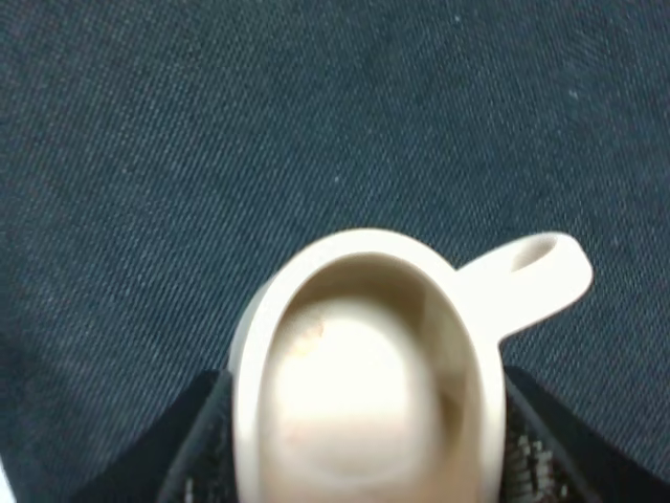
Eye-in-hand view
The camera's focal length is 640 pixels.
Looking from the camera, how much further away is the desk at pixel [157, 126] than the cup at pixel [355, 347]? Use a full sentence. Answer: The range offset of the desk at pixel [157, 126] beyond the cup at pixel [355, 347] is 7.1 centimetres.
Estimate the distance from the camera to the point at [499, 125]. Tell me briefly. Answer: The point at [499, 125] is at a depth of 18.9 centimetres.
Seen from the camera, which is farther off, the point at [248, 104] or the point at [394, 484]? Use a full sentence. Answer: Of the point at [248, 104] and the point at [394, 484], the more distant from the viewpoint is the point at [248, 104].
